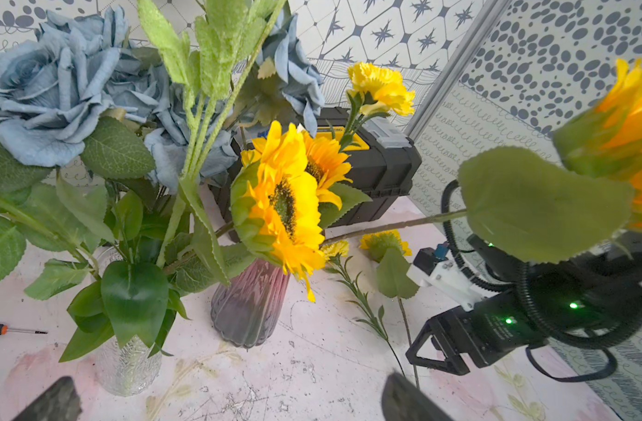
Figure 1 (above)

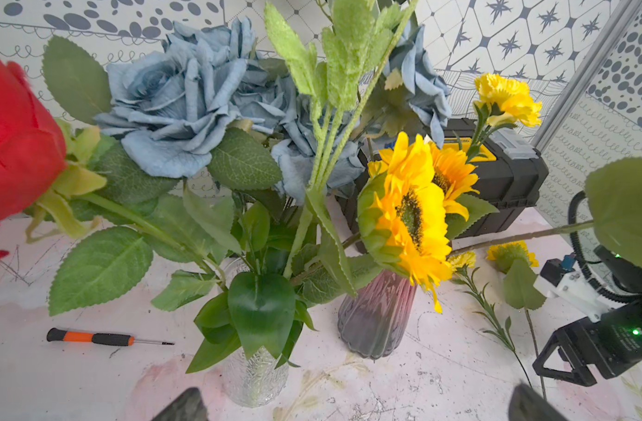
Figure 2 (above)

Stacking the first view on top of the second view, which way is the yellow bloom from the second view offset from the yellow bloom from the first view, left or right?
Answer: Right.
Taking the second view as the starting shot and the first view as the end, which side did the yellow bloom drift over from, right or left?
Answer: Right.
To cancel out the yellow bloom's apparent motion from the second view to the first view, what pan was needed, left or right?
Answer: Left.
